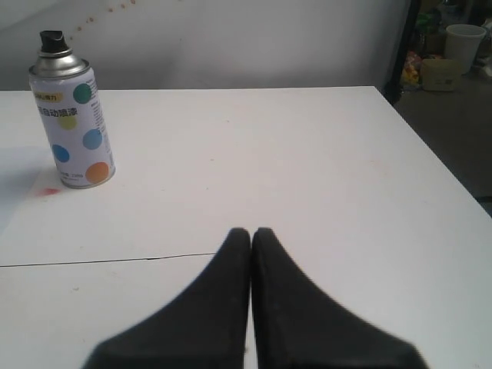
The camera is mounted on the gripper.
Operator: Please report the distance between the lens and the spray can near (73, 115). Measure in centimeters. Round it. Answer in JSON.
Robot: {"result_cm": 39}
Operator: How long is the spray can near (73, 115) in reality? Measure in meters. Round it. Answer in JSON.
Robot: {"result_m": 0.17}
